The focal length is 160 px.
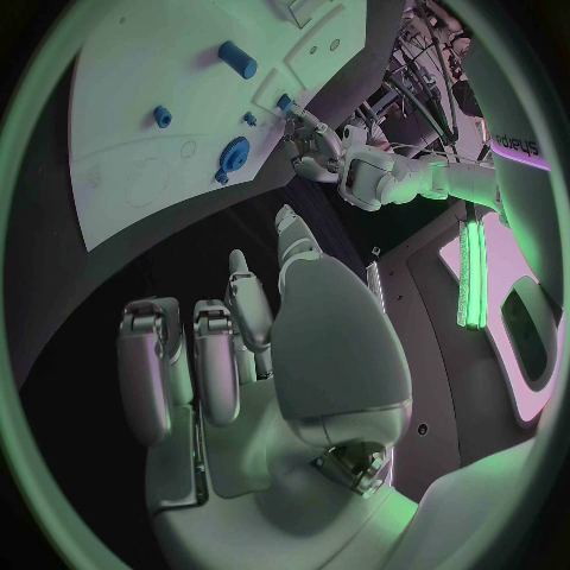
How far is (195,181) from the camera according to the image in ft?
0.717

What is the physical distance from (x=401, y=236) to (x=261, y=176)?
2.896 meters

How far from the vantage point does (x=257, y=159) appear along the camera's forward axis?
1.096 ft

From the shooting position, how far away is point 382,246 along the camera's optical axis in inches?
97.35

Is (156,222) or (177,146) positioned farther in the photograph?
(156,222)

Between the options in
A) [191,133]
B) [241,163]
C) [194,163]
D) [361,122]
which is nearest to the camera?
[191,133]

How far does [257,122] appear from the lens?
0.719ft

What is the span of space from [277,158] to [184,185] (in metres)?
0.314

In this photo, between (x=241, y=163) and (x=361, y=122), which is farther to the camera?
(x=361, y=122)

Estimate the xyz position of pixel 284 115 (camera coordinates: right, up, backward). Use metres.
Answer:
(0.008, 0.260, -0.243)

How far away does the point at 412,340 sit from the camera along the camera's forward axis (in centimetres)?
120.3

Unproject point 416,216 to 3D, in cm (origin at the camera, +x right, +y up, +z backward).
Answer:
(235.0, 94.1, -208.6)

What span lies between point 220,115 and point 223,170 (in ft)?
0.319

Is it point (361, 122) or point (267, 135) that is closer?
point (267, 135)

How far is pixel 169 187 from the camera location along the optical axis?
0.584ft

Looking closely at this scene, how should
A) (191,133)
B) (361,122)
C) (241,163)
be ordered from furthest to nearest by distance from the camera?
(361,122) → (241,163) → (191,133)

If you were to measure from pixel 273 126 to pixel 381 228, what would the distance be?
2.812 metres

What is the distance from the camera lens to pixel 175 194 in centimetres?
20.0

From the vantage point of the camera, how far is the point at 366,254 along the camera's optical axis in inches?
103.04

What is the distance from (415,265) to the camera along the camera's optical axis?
175.0 cm

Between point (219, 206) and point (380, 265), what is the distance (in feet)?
9.011

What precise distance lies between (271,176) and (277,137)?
20.7cm

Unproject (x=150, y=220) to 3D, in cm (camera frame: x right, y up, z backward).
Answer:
(-20.8, 8.2, -19.8)
